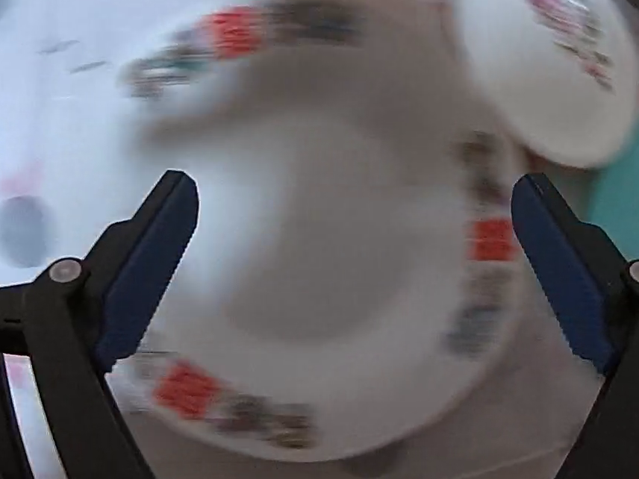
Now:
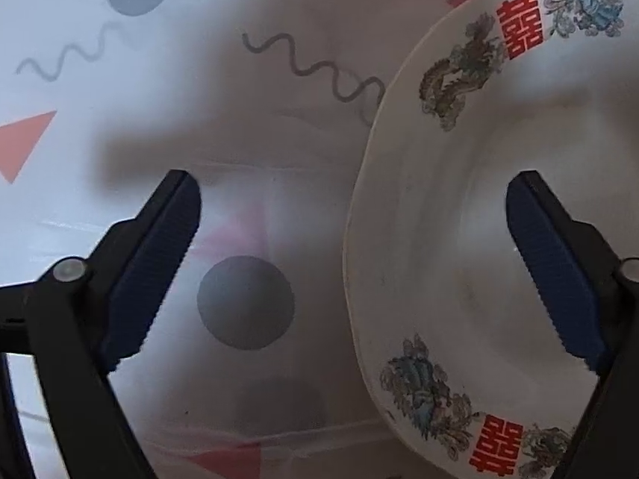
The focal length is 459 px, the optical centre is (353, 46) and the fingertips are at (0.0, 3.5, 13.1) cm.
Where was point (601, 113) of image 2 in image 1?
[344, 116]
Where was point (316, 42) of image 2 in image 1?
[98, 48]
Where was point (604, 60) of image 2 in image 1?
[340, 68]
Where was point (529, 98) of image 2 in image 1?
[263, 98]
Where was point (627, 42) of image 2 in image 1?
[365, 53]
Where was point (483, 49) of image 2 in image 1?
[190, 52]
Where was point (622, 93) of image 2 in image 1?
[369, 100]
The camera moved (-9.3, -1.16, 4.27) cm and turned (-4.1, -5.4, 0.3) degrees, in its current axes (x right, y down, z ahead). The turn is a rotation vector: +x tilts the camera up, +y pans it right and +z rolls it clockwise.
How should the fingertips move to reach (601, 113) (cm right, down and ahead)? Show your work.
In image 1: (344, 116)
Lens distortion: too large to triangulate
Depth ≈ 17.8 cm
Right of the camera ≈ 10.8 cm
Down from the camera ≈ 2.9 cm
From the fingertips = (right, down, depth) - fingertips = (10.8, 2.9, 17.8) - (0.0, 3.5, 13.1) = (10.8, -0.6, 4.7) cm
Is that point where the fingertips would close? no
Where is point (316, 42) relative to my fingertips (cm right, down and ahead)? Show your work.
In image 1: (98, 48)
Lens distortion: too large to triangulate
Depth ≈ 16.8 cm
Right of the camera = (x - centre x) × depth / focal length = (316 - 353) × 16.8 / 459 = -1.4 cm
Down from the camera = (y - centre y) × depth / focal length = (42 - 46) × 16.8 / 459 = -0.1 cm
From the fingertips = (right, down, depth) - fingertips = (-1.4, -0.1, 16.8) - (0.0, 3.5, 13.1) = (-1.4, -3.6, 3.7) cm
Is that point where the fingertips would close? no
